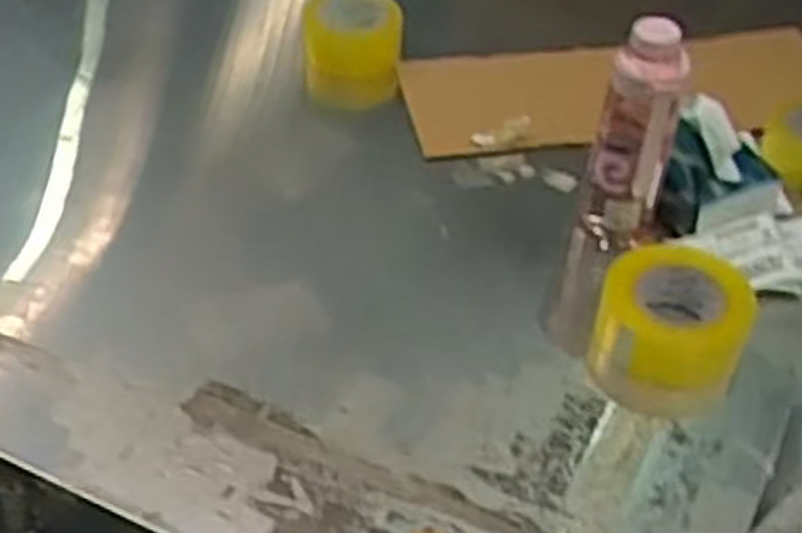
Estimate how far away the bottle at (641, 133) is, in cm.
108.4
